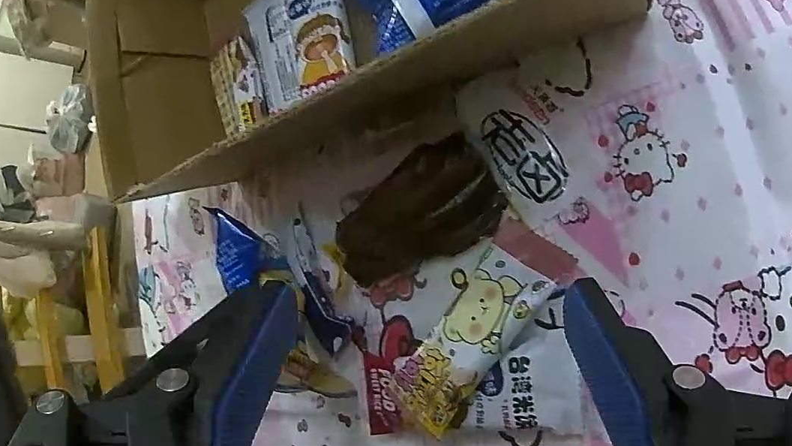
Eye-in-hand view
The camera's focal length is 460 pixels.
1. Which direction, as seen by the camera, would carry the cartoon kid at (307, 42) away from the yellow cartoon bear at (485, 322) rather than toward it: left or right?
left
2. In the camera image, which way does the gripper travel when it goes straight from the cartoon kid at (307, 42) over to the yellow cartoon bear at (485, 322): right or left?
right
